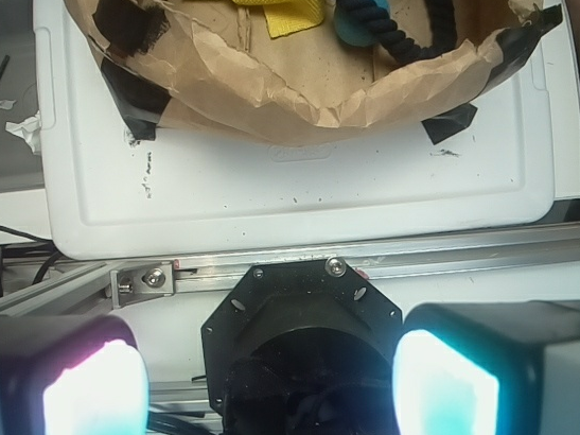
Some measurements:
The paper bag near (252, 92) sits 15.3 cm from the camera.
The aluminium rail near (379, 263) sits 28.9 cm from the camera.
The spot at (102, 167) sits 27.8 cm from the camera.
The white tray near (306, 188) sits 28.6 cm from the camera.
